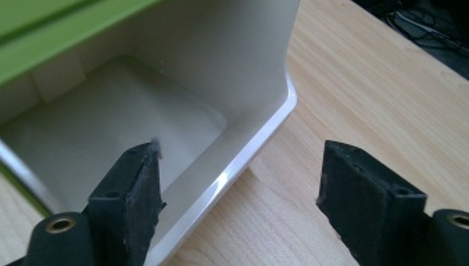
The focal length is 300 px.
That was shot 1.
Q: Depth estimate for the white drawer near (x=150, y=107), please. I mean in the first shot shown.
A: 0.220 m.
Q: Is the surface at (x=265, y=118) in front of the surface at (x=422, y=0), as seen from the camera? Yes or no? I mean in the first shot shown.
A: Yes.
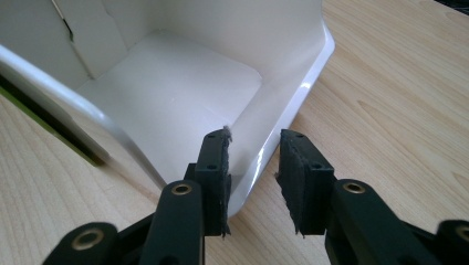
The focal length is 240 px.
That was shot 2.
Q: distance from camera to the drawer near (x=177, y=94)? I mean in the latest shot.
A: 0.188 m.
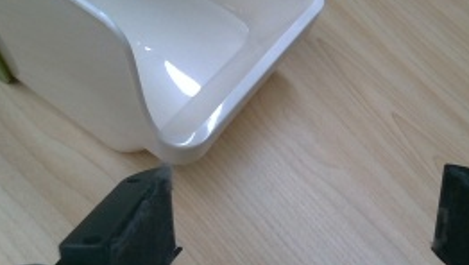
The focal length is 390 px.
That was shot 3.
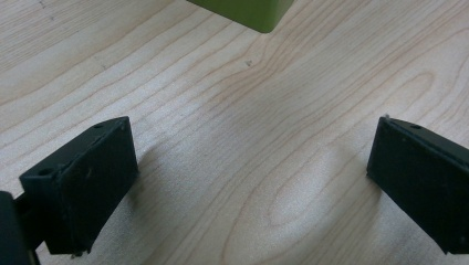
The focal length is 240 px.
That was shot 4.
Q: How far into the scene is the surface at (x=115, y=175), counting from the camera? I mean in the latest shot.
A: 0.073 m.
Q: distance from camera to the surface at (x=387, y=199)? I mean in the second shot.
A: 0.148 m.
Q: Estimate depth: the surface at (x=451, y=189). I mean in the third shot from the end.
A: 0.152 m.
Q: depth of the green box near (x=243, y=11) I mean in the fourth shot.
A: 0.122 m.
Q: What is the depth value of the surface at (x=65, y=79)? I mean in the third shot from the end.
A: 0.177 m.
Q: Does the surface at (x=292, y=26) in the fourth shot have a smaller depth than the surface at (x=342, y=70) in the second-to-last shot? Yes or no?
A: Yes.
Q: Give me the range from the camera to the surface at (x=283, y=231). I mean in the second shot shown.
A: 0.139 m.
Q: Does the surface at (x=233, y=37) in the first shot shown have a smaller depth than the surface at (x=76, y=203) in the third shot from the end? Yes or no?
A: No.
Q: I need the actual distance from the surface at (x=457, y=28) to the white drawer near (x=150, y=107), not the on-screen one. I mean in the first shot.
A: 1.924 m.
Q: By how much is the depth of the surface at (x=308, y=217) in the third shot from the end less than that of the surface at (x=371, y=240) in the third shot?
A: 0.135 m.
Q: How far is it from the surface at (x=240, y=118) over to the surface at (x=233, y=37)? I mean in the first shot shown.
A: 0.057 m.
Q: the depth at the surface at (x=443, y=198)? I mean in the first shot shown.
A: 0.227 m.
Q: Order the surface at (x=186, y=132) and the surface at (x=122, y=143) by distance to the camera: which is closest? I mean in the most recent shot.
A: The surface at (x=122, y=143).
